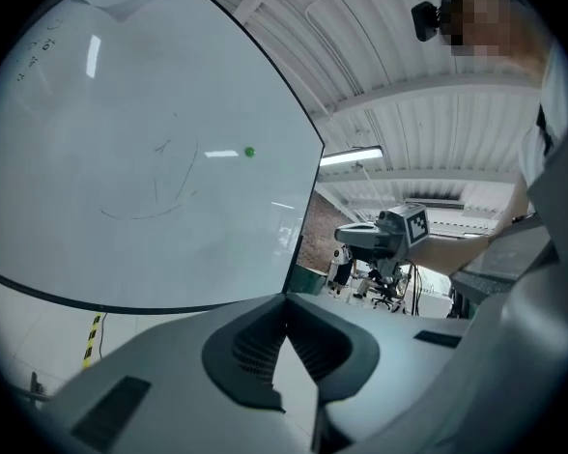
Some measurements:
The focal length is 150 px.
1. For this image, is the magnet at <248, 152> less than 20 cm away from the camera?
Nope
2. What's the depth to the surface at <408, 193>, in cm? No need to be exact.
Approx. 315 cm
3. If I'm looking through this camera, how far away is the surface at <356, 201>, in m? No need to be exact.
Approx. 4.57 m
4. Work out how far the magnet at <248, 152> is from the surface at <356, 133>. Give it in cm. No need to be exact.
Approx. 247 cm
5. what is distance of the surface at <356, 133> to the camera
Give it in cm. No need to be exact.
Approx. 202 cm
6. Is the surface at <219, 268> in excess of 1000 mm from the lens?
Nope
